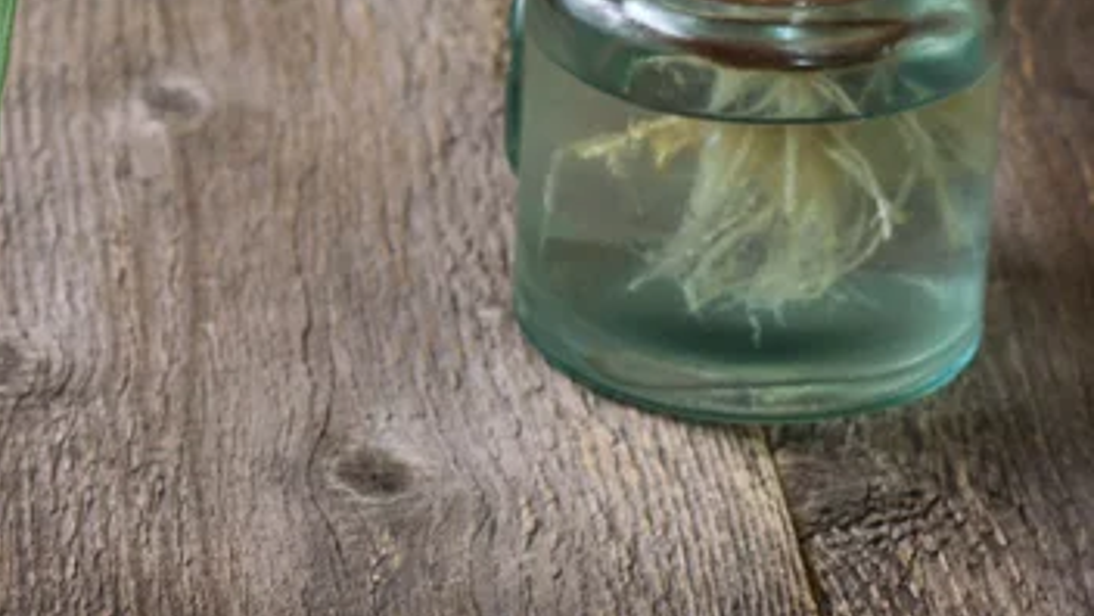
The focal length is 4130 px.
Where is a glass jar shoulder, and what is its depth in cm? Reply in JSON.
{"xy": [669, 20], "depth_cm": 67.1}
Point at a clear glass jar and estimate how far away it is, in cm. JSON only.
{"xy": [756, 132], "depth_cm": 67.5}
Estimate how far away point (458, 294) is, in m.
0.724
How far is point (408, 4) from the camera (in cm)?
82.3
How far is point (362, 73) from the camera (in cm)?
79.6
